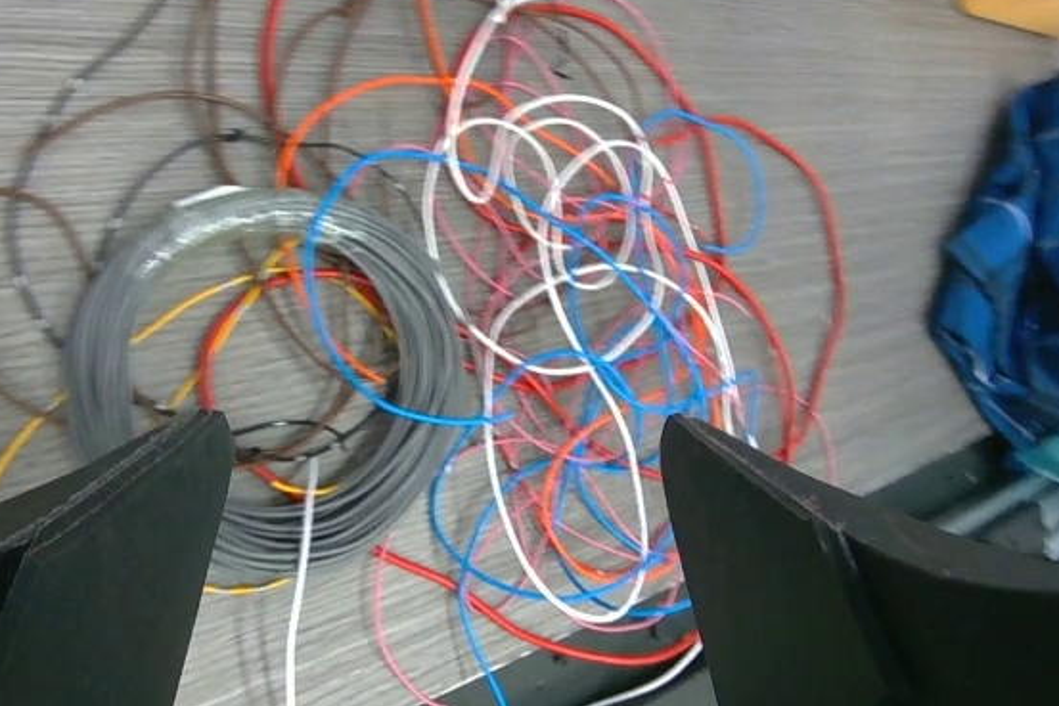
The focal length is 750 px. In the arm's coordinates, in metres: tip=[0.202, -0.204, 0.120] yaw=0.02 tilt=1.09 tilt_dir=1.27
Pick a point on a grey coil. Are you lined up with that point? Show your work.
Grey coil: pixel (261, 534)
Spot straight below the gripper: (273, 433)
Offset right in the image ≈ -0.006 m
Offset up in the image ≈ -0.030 m
Image right, in the arm's axes = (cos(yaw), sin(yaw)) = (cos(0.02), sin(0.02)) = (1.000, 0.020)
Image up, in the arm's axes = (-sin(yaw), cos(yaw)) = (-0.020, 1.000)
Move = offset right × image right + offset up × image up = -0.006 × (1.000, 0.020) + (-0.030) × (-0.020, 1.000) = (-0.005, -0.030) m
Goal = tip + move = (0.202, -0.204) + (-0.005, -0.030) = (0.197, -0.234) m
Distance to move = √((-0.005)² + (-0.030)²) = 0.030 m
Lined up (within 0.02 m)? 0.030 ≥ 0.02, so no
